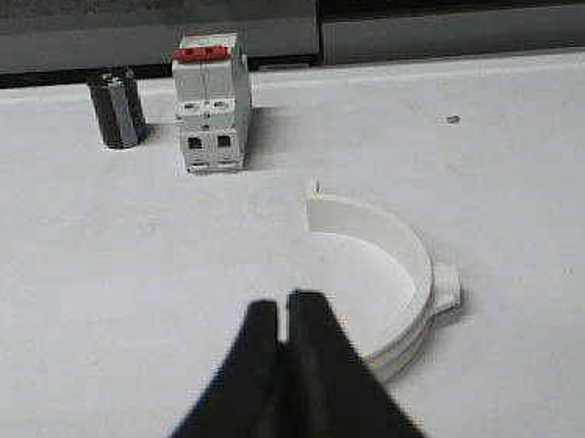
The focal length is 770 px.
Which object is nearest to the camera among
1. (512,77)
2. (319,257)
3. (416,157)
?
(319,257)

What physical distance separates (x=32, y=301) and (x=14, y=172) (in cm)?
13.3

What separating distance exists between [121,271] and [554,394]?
0.701 ft

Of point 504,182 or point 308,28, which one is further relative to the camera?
point 308,28

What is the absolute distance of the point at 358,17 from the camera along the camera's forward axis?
552 mm

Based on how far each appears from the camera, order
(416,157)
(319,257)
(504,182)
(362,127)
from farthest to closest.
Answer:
(362,127) > (416,157) > (504,182) > (319,257)

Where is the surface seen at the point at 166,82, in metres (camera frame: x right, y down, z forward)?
(-0.095, -0.103, 0.574)

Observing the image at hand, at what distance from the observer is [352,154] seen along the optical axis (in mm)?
470

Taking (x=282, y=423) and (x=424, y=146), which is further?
(x=424, y=146)

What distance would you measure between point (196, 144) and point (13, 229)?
0.374ft

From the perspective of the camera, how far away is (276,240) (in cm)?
41.0

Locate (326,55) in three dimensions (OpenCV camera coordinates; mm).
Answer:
(25, -123, 570)

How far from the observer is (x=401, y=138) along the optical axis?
47.9 cm

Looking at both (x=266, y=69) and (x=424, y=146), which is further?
(x=266, y=69)

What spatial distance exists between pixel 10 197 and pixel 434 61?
30.8 cm

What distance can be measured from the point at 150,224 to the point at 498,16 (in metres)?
0.29

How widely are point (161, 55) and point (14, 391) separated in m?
0.30

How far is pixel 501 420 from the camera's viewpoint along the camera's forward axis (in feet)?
1.00

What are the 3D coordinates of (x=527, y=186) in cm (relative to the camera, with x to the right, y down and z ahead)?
(12.9, -1.8, 42.6)

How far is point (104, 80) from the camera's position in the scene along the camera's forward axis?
48.3 cm

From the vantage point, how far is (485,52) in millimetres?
562

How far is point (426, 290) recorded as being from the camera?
0.34 m

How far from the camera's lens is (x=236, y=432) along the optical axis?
0.262ft
